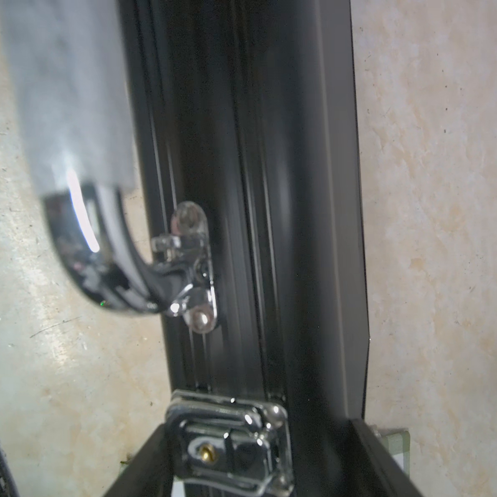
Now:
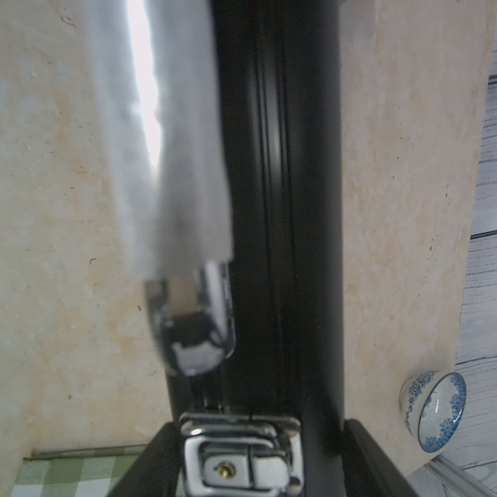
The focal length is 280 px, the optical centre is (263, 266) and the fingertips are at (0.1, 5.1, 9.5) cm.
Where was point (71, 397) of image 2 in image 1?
[152, 404]
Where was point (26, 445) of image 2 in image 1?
[122, 450]
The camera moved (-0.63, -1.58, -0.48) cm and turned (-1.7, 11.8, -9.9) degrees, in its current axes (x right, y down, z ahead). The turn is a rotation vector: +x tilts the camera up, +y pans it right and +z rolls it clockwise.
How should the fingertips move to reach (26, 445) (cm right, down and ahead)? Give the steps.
In image 1: (122, 450)
Lens distortion: small, but non-square pixels can throw off triangulation
Depth by eye ~ 22.2 cm
Right of the camera ~ -18.8 cm
Down from the camera ~ 13.2 cm
Offset = (right, down, depth) - fingertips = (-18.8, 13.2, 22.2) - (0.1, 5.1, 9.5) = (-18.9, 8.1, 12.7) cm
Is that point where the fingertips would close? no
